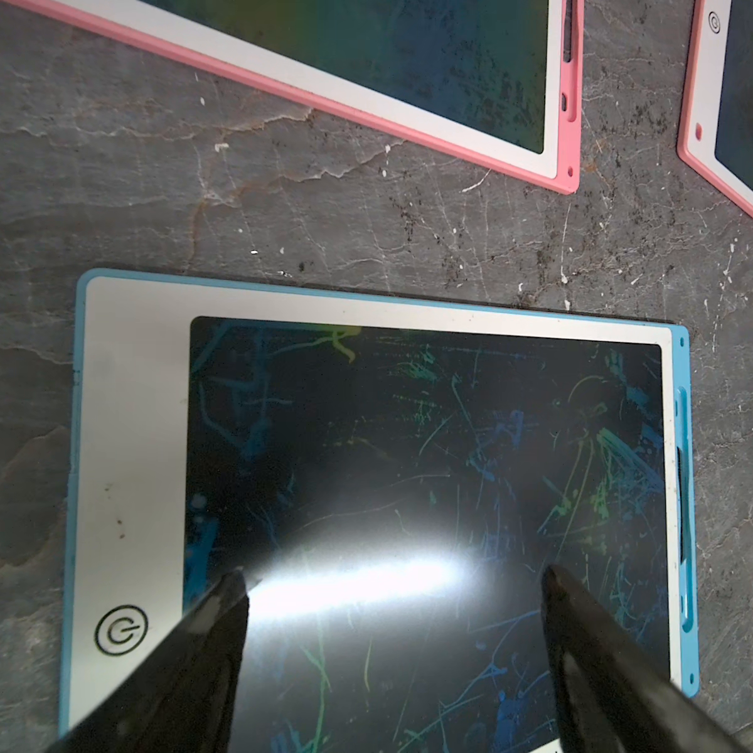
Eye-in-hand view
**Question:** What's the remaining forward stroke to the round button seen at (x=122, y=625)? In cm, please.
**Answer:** 1.4 cm.

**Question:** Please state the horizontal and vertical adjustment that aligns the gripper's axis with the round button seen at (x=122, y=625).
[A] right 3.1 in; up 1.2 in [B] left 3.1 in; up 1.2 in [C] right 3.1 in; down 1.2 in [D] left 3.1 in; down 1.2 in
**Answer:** [D]

